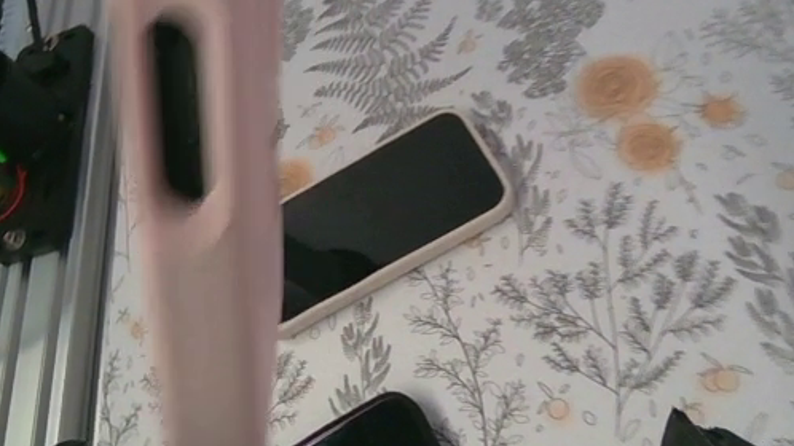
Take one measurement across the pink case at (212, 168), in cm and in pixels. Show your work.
Physical span: about 1.5 cm
Endpoints: (127, 170), (274, 168)
Span in pixels = sqrt((274 - 127)^2 + (170 - 168)^2) = 147 px
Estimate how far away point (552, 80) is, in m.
0.38
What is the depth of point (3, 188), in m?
0.47
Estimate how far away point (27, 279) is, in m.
0.45
